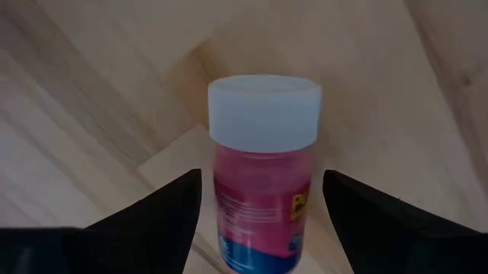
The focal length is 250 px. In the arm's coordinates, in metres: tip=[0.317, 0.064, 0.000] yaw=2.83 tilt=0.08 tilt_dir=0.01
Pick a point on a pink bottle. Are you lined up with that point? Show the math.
Pink bottle: at (263, 167)
Going straight down, the gripper lands at: (268, 182)
Offset right in the picture ≈ -0.002 m
Offset up in the picture ≈ 0.017 m
Picture right, in the arm's axes = (cos(yaw), sin(yaw)) = (cos(2.83), sin(2.83)) = (-0.952, 0.307)
Picture up, in the arm's axes = (-sin(yaw), cos(yaw)) = (-0.307, -0.952)
Move = offset right × picture right + offset up × picture up = -0.002 × (-0.952, 0.307) + 0.017 × (-0.307, -0.952) = (-0.003, -0.017) m
Goal = tip + move = (0.317, 0.064) + (-0.003, -0.017) = (0.314, 0.047) m
Distance to move = √((-0.003)² + (-0.017)²) = 0.017 m
Lined up (within 0.02 m)? 0.017 < 0.02, so yes
